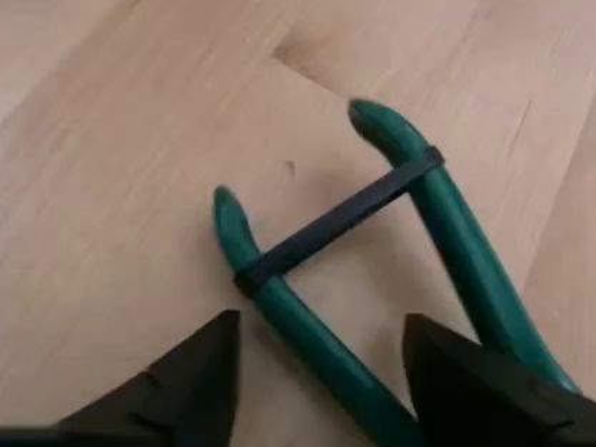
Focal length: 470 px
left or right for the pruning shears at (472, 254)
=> Confirmed: right.
